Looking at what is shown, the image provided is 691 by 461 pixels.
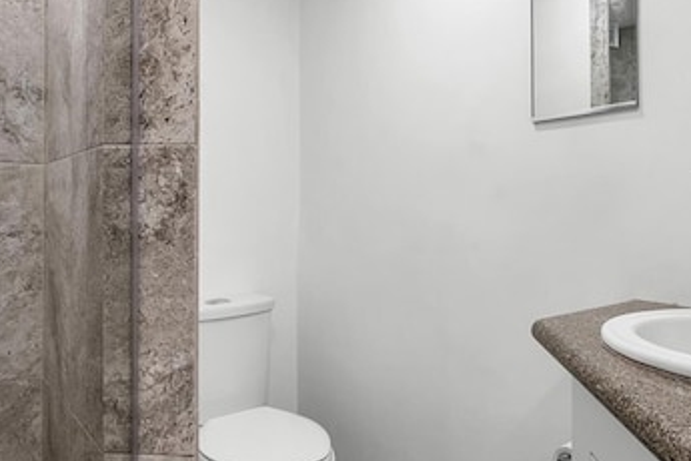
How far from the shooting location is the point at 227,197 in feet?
8.18

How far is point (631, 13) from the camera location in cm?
136

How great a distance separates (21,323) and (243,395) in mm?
1401

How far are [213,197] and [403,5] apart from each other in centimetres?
110

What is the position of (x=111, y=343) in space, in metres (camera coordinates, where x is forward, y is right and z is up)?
(1.12, -0.41, -0.20)

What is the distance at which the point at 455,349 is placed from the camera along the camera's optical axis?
191cm

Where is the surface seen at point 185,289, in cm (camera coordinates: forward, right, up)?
(116, -30, -11)

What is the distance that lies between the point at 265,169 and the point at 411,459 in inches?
52.4

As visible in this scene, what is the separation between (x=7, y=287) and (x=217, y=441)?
113 cm

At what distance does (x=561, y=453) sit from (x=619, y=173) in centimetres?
77

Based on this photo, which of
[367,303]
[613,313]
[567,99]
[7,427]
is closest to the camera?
[7,427]

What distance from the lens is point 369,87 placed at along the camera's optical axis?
2239 mm

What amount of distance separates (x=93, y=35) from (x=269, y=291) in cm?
168

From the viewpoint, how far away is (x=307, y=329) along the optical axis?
2.61m

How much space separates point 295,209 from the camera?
2.67 meters

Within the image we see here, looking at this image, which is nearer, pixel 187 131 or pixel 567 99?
pixel 187 131

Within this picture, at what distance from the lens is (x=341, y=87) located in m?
2.39

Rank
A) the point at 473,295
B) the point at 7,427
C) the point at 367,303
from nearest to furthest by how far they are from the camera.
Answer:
1. the point at 7,427
2. the point at 473,295
3. the point at 367,303

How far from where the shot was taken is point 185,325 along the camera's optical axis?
3.85 feet

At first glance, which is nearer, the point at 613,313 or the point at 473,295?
the point at 613,313

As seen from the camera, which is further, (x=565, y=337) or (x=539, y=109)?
(x=539, y=109)

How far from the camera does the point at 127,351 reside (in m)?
1.14

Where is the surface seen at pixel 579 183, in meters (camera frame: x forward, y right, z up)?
(1.52, 0.65, 0.13)
